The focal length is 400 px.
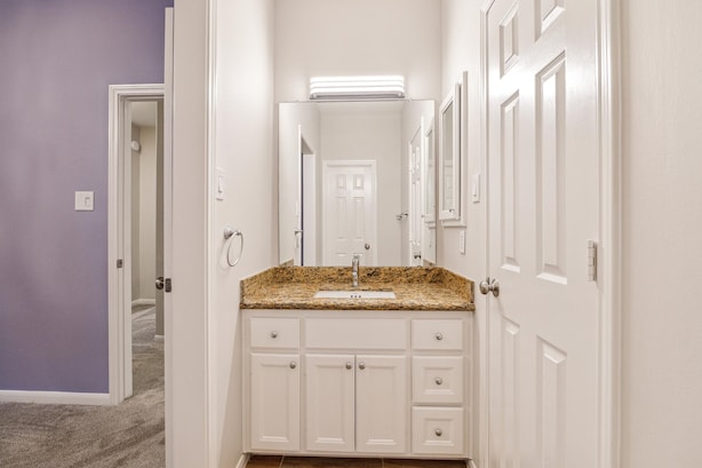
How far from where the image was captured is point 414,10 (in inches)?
97.6

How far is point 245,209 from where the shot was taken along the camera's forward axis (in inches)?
75.6

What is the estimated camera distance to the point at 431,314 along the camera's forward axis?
1.85 m

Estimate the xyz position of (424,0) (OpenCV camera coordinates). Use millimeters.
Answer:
(453, -1434, 2473)

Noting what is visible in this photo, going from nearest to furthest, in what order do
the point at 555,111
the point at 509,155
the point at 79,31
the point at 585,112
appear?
the point at 585,112, the point at 555,111, the point at 509,155, the point at 79,31

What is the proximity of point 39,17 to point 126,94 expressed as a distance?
2.44ft

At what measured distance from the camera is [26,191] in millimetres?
2534

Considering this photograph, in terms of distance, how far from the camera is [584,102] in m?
0.90

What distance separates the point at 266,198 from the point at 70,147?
1.34 metres

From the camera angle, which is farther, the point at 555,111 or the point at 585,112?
the point at 555,111

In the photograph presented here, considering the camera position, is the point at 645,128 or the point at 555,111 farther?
the point at 555,111

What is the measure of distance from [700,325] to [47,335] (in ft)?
10.5

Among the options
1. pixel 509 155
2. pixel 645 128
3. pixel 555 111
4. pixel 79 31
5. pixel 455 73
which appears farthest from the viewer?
pixel 79 31

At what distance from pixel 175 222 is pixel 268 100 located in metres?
1.17

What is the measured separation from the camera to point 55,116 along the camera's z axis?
8.27 ft

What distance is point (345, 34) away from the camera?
8.21ft

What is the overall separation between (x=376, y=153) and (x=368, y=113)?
0.83ft

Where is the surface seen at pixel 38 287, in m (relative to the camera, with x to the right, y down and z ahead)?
(-2.00, 0.34, 2.55)

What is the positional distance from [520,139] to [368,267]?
1.36m

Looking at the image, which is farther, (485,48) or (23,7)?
(23,7)

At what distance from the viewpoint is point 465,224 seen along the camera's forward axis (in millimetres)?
1916

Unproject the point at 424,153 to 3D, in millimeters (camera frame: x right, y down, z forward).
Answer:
(450, -489, 2452)

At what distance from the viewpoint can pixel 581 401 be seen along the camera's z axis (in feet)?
3.03
